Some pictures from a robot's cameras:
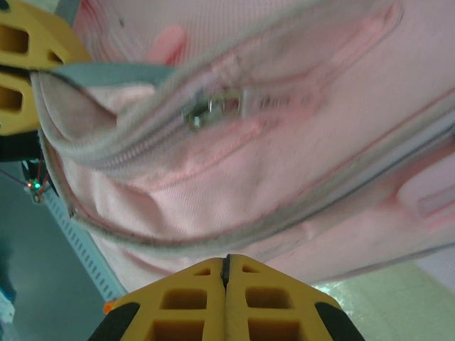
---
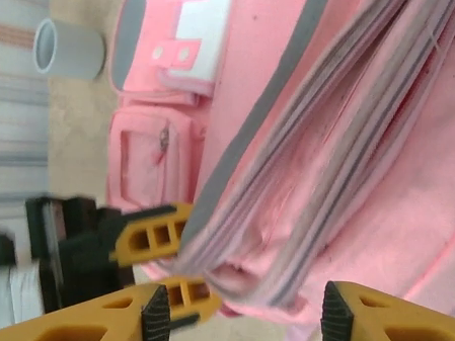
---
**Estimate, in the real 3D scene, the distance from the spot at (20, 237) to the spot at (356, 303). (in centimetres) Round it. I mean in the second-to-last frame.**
61 cm

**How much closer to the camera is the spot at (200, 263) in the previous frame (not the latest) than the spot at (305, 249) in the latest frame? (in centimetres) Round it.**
6 cm

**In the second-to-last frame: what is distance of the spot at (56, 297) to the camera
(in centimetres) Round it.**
49 cm

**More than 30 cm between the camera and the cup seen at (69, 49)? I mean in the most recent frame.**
Yes

